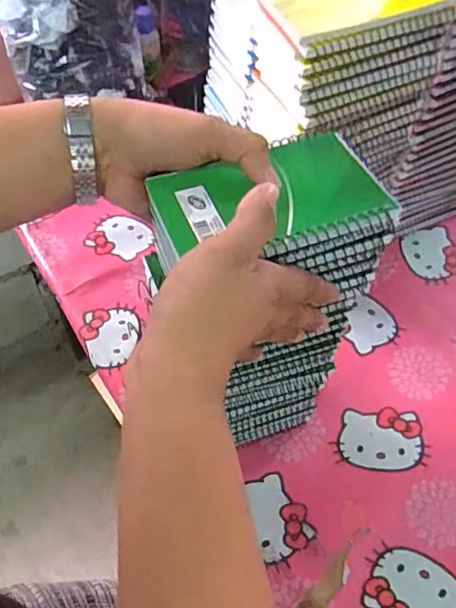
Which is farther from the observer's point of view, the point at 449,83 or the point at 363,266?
the point at 449,83

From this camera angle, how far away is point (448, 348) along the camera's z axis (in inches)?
24.58

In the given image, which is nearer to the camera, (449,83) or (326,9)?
(326,9)

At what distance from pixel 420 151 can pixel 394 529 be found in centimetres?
38.7

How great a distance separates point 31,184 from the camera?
34.4 centimetres

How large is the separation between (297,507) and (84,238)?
1.385ft

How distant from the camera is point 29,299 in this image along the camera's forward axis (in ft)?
4.01

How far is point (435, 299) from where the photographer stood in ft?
2.19

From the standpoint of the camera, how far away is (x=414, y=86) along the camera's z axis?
529mm

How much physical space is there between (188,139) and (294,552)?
36.5 centimetres

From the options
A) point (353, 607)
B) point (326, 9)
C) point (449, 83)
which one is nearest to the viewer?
point (353, 607)

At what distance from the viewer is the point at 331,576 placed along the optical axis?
468 mm

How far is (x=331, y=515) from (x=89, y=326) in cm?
33.6

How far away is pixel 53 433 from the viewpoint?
1.27 m

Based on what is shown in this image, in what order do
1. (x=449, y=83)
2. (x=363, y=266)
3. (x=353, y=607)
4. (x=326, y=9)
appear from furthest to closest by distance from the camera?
(x=449, y=83)
(x=326, y=9)
(x=353, y=607)
(x=363, y=266)

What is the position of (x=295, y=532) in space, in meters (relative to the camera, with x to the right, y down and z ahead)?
(0.063, 0.218, 0.489)

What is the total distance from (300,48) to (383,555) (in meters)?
0.43

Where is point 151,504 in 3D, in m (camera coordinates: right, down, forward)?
(-0.034, 0.088, 0.222)

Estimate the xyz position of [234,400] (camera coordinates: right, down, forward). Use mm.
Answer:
(5, 84, 451)

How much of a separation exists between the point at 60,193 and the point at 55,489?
1032 millimetres

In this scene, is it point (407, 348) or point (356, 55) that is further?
point (407, 348)

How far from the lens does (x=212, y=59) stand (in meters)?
0.63

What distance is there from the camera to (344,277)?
1.240 feet
